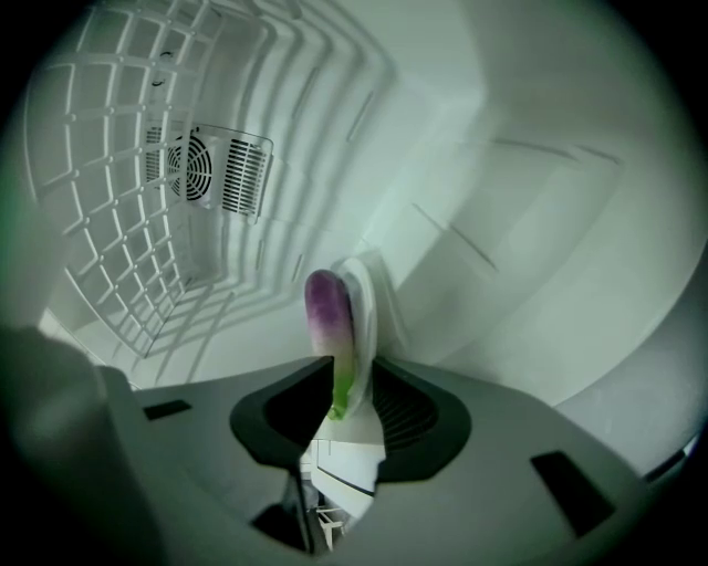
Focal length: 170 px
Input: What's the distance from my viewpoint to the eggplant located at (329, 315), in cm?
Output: Approximately 14.8 cm.
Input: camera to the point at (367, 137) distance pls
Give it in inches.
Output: Approximately 5.5 in.
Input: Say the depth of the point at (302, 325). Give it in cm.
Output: Approximately 26.4 cm.
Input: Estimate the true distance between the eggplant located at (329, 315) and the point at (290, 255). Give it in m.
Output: Approximately 0.128 m.
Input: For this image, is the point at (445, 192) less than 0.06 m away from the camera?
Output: No.
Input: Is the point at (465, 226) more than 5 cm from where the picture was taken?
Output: Yes.
